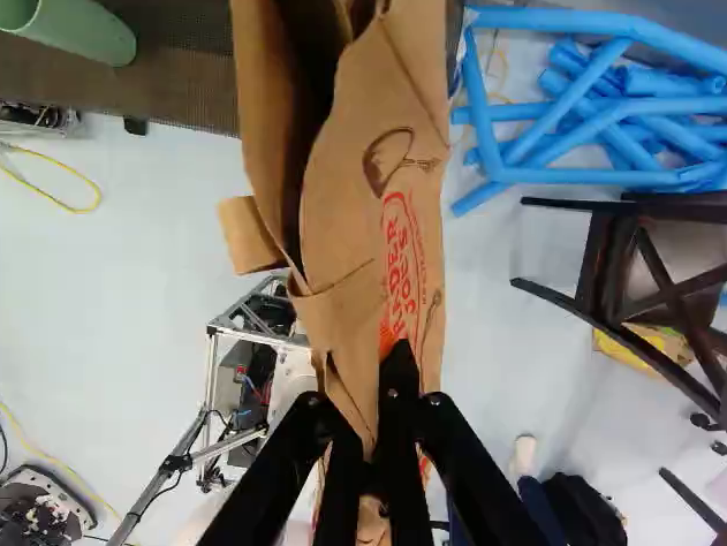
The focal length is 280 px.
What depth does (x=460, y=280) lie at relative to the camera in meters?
1.237

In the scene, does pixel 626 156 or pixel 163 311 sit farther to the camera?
pixel 163 311

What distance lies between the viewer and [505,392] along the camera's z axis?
1.396 m

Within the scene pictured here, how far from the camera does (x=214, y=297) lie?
1.254 m

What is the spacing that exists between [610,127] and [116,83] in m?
1.372

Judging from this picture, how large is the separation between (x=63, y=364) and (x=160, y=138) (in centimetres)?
122.1

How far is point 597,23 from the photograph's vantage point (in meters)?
0.792

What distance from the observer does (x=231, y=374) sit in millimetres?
780

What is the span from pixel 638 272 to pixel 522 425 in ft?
3.717

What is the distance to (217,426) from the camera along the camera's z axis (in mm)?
778

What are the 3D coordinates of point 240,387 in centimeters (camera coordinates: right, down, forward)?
(-35.4, 33.1, 79.2)

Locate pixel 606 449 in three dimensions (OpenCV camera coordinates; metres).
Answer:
(1.434, 1.045, 1.505)

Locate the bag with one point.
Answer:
(362, 215)

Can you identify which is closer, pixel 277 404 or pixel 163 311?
pixel 277 404

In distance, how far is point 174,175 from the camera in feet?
3.672

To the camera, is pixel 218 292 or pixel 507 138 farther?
pixel 218 292

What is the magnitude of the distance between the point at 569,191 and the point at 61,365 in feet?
8.199

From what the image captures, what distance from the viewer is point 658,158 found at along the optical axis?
1069 mm
